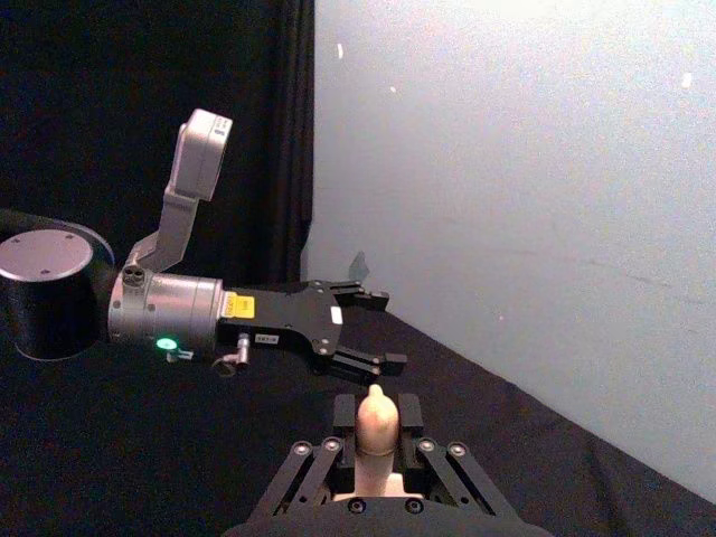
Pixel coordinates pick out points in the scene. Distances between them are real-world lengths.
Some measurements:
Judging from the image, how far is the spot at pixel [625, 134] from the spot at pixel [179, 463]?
Roughly 20.3 in
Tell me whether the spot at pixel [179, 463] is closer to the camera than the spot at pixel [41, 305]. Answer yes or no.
No
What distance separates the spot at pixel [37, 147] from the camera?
Roughly 29.6 in
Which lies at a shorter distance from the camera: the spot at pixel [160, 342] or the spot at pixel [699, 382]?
The spot at pixel [160, 342]
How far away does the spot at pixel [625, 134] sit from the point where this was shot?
Roughly 17.0 in
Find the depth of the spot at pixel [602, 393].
Roughly 18.5 in
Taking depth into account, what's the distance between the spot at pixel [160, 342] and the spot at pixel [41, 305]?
Roughly 3.1 in
